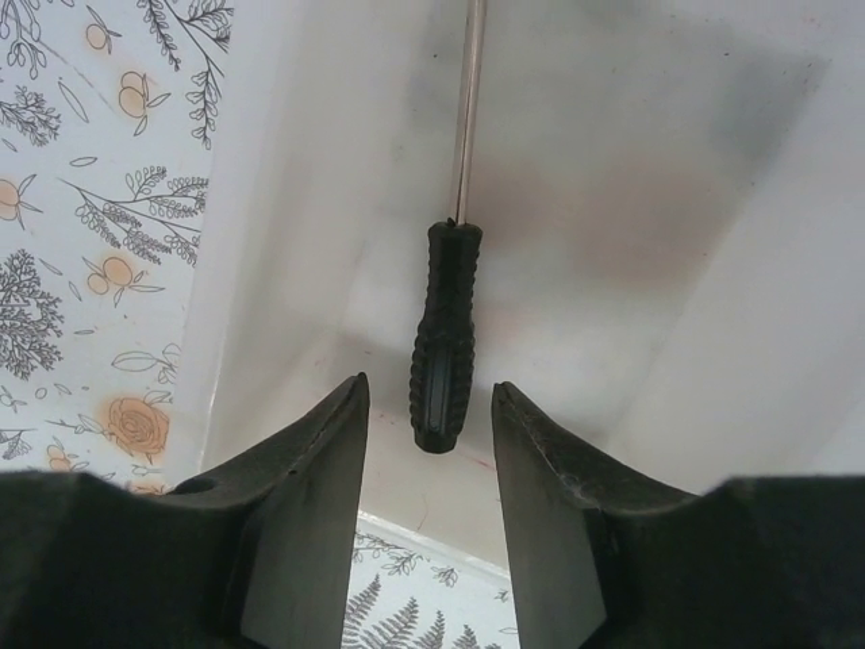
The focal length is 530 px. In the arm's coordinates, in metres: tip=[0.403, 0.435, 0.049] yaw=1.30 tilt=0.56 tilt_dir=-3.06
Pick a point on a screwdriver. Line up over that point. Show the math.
Screwdriver: pixel (443, 338)
Where the gripper would land: (437, 373)
Error right in the picture ≈ 0.002 m
Error up in the picture ≈ 0.011 m
Picture right, in the arm's axes = (cos(yaw), sin(yaw)) = (cos(1.30), sin(1.30)) = (0.267, 0.964)
Picture up, in the arm's axes = (-sin(yaw), cos(yaw)) = (-0.964, 0.267)
Move = error right × picture right + error up × picture up = 0.002 × (0.267, 0.964) + 0.011 × (-0.964, 0.267) = (-0.010, 0.005) m
Target = tip + move = (0.403, 0.435) + (-0.010, 0.005) = (0.393, 0.440) m
Length of the move = √((-0.010)² + 0.005²) = 0.011 m
Already lined up (within 0.02 m)? 0.011 < 0.02, so yes
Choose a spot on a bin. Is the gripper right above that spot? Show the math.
Bin: pixel (649, 203)
Where the gripper would land: (437, 373)
Error right in the picture ≈ 0.057 m
Error up in the picture ≈ 0.049 m
Picture right, in the arm's axes = (cos(yaw), sin(yaw)) = (cos(1.30), sin(1.30)) = (0.267, 0.964)
Picture up, in the arm's axes = (-sin(yaw), cos(yaw)) = (-0.964, 0.267)
Move = error right × picture right + error up × picture up = 0.057 × (0.267, 0.964) + 0.049 × (-0.964, 0.267) = (-0.032, 0.068) m
Target = tip + move = (0.403, 0.435) + (-0.032, 0.068) = (0.371, 0.503) m
Length of the move = √((-0.032)² + 0.068²) = 0.075 m
Lined up (within 0.02 m)? 0.075 ≥ 0.02, so no
